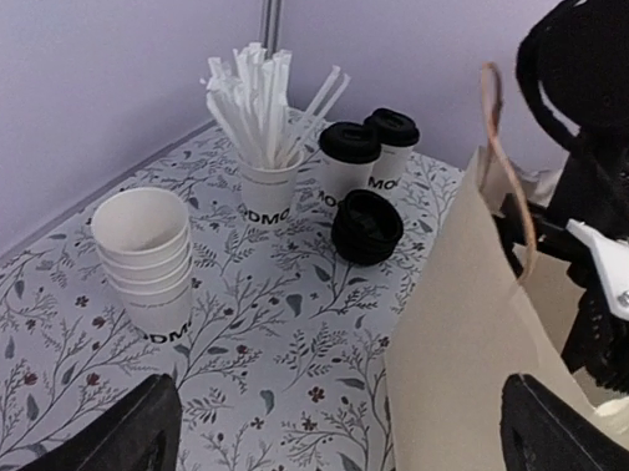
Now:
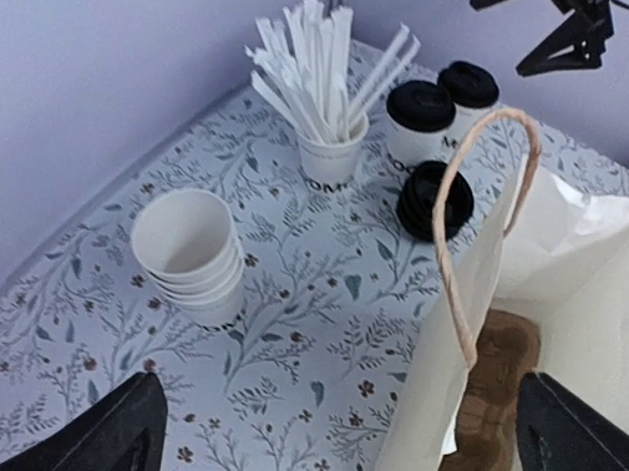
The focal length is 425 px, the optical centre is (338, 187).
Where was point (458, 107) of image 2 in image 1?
[383, 146]
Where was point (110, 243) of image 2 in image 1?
[54, 267]
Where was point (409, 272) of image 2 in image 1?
[347, 290]
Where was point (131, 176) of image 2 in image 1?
[77, 211]
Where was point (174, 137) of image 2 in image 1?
[118, 180]
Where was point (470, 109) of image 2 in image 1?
[394, 147]
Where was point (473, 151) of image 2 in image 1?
[398, 192]
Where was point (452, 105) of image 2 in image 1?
[378, 143]
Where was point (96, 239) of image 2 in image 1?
[40, 264]
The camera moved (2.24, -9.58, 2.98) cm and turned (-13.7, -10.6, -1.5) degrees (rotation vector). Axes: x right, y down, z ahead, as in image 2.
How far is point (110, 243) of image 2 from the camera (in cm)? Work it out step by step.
Same point in image 1: (54, 267)
Lens distortion: too large to triangulate
Depth ≈ 49.4 cm
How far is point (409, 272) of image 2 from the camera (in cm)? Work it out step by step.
Same point in image 1: (347, 290)
Lens distortion: small
With the camera's turn undone = (347, 290) rotated by (13.7, 10.6, 1.5) degrees = (424, 188)
Disparity in y = 188 - 272 = -84 px
Pixels from centre = 188 - 187 = 1 px
Depth = (focal length × move down - pixels from centre × move ahead) / disparity = (425 × (-9.58) - 1 × 2.98) / (-84) = (-4071.5 - 2.98) / (-84) = -4074.48 / (-84) = 48.5 cm
